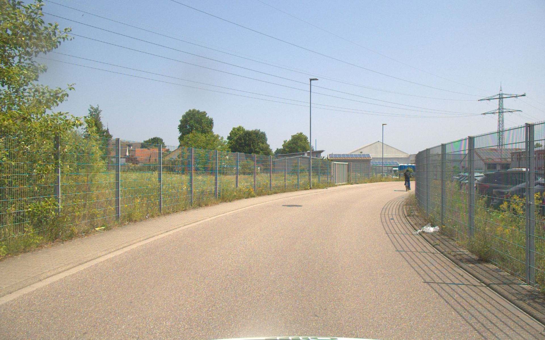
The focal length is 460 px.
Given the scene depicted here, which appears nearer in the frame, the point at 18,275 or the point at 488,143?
the point at 18,275

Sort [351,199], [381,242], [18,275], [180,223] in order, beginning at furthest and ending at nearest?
[351,199], [180,223], [381,242], [18,275]

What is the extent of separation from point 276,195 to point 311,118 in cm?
1017

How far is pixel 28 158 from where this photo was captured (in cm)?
923

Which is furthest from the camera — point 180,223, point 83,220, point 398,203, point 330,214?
point 398,203

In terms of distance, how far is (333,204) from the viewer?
19.4 m

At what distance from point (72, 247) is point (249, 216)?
6.68 meters

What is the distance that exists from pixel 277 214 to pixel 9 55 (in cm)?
872

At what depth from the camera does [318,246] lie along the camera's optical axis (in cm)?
902

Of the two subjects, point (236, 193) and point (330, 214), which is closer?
point (330, 214)

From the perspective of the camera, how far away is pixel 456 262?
774cm

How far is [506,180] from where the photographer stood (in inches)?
278

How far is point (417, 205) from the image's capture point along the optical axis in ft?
57.1

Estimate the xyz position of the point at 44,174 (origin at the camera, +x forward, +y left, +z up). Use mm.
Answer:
(8533, 4325, -127)

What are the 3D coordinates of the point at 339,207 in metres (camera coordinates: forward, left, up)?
(18.06, -2.47, -1.52)

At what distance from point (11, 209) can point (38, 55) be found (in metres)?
3.30

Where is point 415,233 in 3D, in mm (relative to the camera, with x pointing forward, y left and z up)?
(11129, -3357, -1541)

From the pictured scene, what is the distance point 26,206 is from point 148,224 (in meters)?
3.75

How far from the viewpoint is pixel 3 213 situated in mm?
7673

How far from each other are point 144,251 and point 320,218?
727 cm

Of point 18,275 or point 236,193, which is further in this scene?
point 236,193

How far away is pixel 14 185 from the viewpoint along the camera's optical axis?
8.28 metres

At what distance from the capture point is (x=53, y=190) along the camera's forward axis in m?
9.65
